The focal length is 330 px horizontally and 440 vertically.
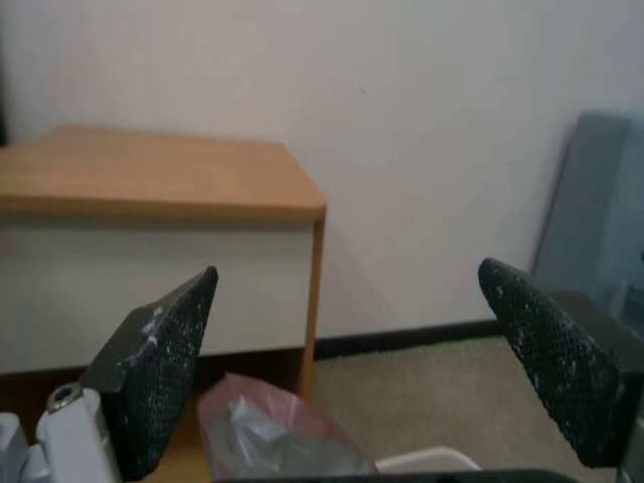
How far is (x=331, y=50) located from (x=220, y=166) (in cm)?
32.7

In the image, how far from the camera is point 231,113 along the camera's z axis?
2.122 feet

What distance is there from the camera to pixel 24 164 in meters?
0.368

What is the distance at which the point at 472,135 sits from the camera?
84.3 cm

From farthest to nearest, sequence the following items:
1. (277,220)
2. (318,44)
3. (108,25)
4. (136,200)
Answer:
(318,44)
(108,25)
(277,220)
(136,200)

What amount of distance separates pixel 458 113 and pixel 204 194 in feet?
2.199

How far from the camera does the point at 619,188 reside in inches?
31.67

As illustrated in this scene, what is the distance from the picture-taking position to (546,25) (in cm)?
79.9

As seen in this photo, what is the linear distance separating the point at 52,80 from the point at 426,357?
965 mm

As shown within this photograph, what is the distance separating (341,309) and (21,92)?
73.8cm

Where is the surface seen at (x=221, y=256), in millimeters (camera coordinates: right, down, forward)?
(-124, 10, 404)

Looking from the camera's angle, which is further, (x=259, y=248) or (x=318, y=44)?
(x=318, y=44)

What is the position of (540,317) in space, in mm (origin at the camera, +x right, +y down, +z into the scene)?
(60, 15, 89)

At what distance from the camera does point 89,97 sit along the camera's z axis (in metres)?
0.565

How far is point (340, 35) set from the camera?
0.662 m

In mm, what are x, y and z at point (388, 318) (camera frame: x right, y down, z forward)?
(197, 160, 964)

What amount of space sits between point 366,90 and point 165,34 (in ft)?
1.326

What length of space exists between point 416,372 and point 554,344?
85.7cm

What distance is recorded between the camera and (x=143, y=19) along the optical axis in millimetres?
554

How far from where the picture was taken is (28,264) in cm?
34.2

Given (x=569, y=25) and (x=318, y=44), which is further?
(x=569, y=25)

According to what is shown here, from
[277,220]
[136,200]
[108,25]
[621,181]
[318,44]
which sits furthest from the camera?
[621,181]
